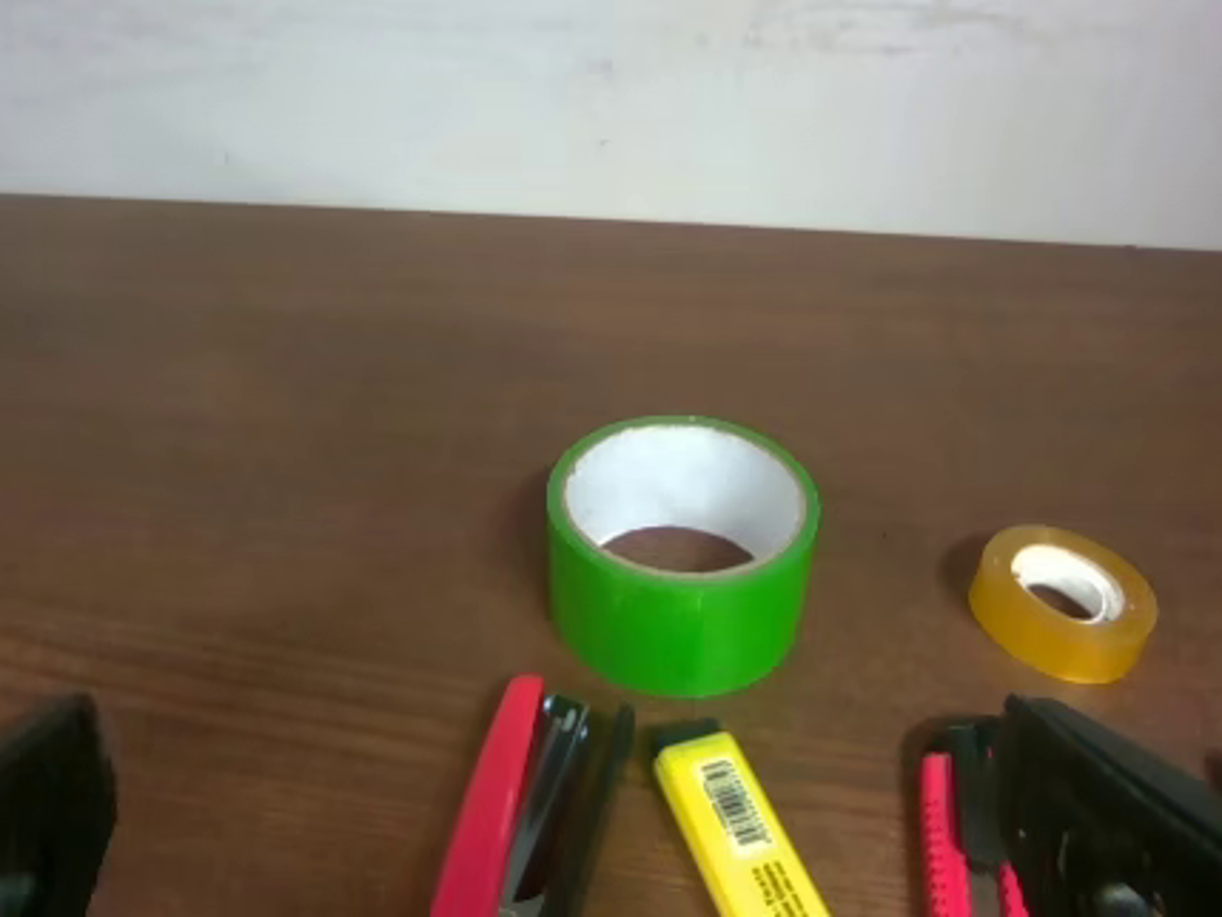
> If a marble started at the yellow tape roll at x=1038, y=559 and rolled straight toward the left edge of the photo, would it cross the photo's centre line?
Yes.
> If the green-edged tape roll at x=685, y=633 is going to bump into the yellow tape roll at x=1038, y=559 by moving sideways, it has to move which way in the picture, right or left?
Right.
